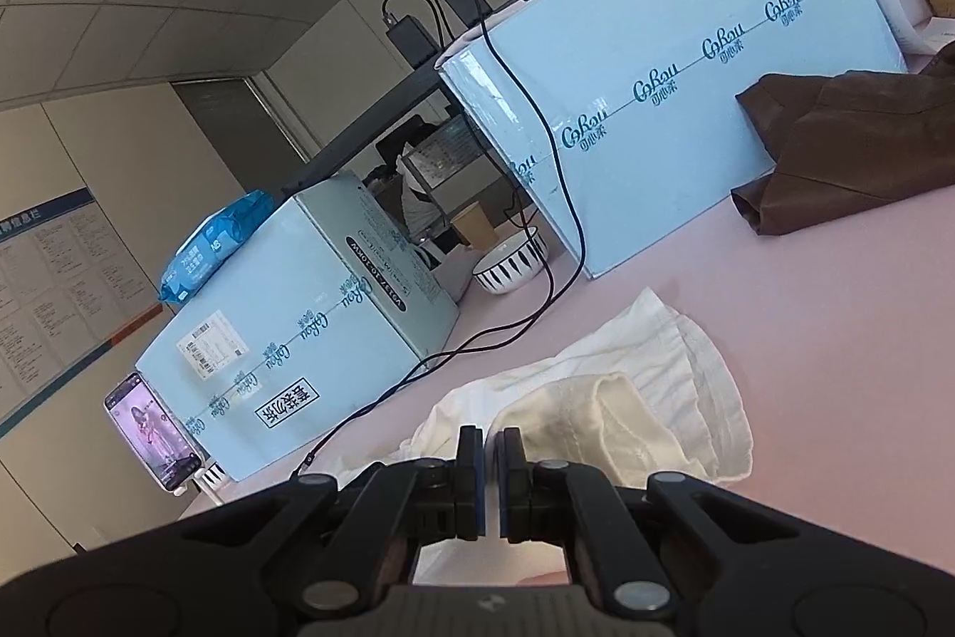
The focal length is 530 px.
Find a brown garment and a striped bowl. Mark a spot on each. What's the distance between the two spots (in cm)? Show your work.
Brown garment: at (878, 147), depth: about 30.5 cm
Striped bowl: at (509, 262), depth: about 70.4 cm
Gap across the image: about 26.9 cm
Depth gap = 70.4 - 30.5 = 39.9 cm
Distance = sqrt(gap across the image^2 + depth gap^2) = sqrt(26.9^2 + 39.9^2) = 48.1 cm
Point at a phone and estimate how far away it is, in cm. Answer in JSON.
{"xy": [156, 434], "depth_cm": 61.9}
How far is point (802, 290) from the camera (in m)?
0.31
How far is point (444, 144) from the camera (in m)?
2.61
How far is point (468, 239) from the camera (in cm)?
114.6
